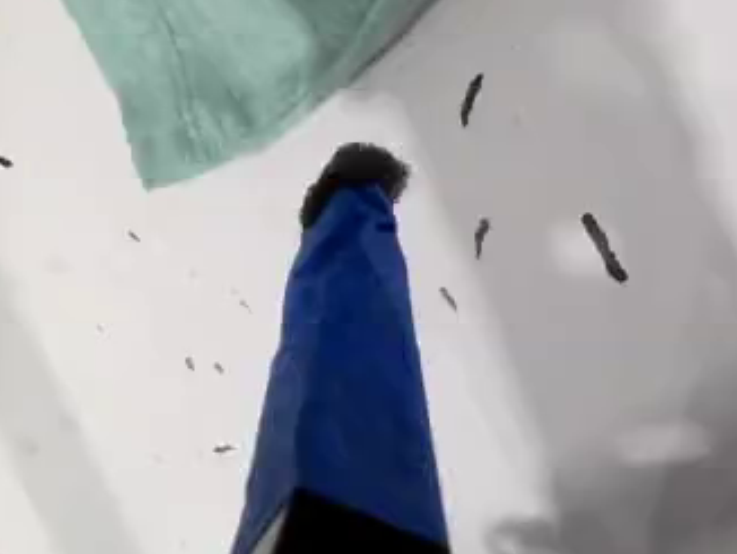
| pixel x=191, y=487 z distance from camera | 30 cm |
| nearer the camera, pixel x=191, y=403 or pixel x=663, y=365 | pixel x=663, y=365 |
| measured depth of pixel x=276, y=215 | 26 cm |
| pixel x=5, y=168 depth from viewpoint | 28 cm |
| pixel x=240, y=209 camera range | 26 cm |
| pixel x=516, y=261 observed depth | 24 cm |
